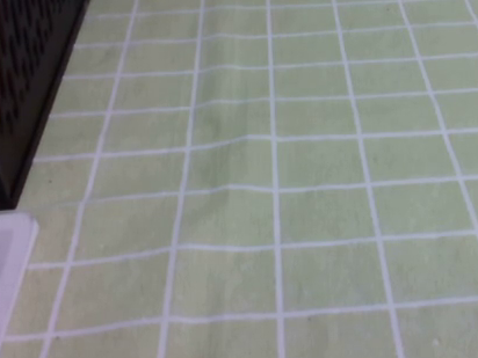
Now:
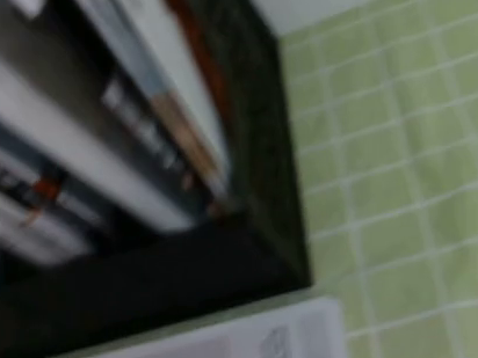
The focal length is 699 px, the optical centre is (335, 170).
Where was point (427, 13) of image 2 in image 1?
out of view
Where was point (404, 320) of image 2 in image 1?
[117, 254]
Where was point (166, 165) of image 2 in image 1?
out of view
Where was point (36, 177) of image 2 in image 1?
out of view
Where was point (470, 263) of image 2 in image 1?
[223, 210]
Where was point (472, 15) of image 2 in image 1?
[312, 4]
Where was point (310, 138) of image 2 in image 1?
[90, 67]
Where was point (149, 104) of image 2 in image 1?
out of view
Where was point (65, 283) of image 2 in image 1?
out of view
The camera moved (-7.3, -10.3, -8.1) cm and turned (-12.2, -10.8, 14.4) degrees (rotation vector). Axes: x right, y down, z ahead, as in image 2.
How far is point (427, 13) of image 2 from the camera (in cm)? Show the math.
Match in image 1: out of view, so can't triangulate
Depth ≈ 55.5 cm
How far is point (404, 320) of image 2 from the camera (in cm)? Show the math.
Match in image 1: (117, 254)
Lens distortion: small
With the camera's turn undone = (117, 254) rotated by (12.2, 10.8, -14.4) degrees = (263, 139)
Parallax in y = 139 − 320 = -181 px
Pixels from centre = 139 − 170 = -31 px
Depth = (focal length × move down − pixels from centre × move ahead) / parallax = (699 × (-10.3) − (-31) × (-8.1)) / (-181) = (-7199.7 − 251.1) / (-181) = -7450.8 / (-181) = 41.2 cm
